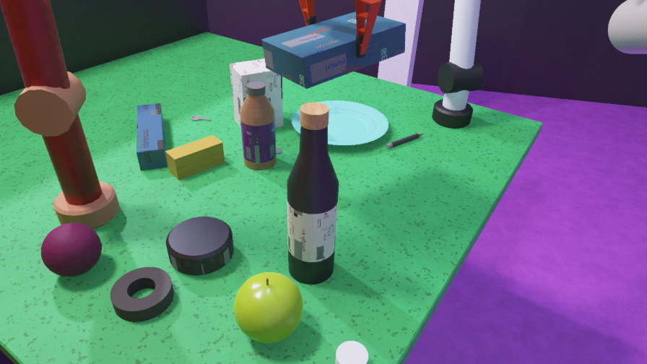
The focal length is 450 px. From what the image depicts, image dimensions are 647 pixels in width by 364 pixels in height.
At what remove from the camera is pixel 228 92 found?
1051 millimetres

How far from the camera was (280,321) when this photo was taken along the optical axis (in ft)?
1.52

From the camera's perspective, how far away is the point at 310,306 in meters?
0.54

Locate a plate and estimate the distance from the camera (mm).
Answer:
(350, 123), 932 mm

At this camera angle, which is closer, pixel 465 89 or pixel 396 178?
pixel 396 178

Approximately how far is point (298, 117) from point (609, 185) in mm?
1985

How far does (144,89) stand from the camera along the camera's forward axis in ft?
3.44

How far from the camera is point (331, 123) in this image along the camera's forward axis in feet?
3.04

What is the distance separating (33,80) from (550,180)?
2.28m

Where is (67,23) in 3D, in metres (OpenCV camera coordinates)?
(-0.607, -0.376, 1.063)

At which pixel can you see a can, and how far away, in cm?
(200,245), 57.2 cm

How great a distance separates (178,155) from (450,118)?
0.54 m

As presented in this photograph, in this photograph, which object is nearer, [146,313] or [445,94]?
[146,313]

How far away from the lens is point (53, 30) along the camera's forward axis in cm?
51.6

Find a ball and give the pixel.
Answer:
(71,249)

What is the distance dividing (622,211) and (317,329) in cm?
207.4

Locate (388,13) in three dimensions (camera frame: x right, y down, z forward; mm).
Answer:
(302, -788, 2095)

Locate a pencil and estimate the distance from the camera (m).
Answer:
[403,141], 0.869 m

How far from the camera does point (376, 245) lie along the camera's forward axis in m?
0.64

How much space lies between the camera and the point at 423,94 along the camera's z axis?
1077mm

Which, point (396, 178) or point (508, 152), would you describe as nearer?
point (396, 178)
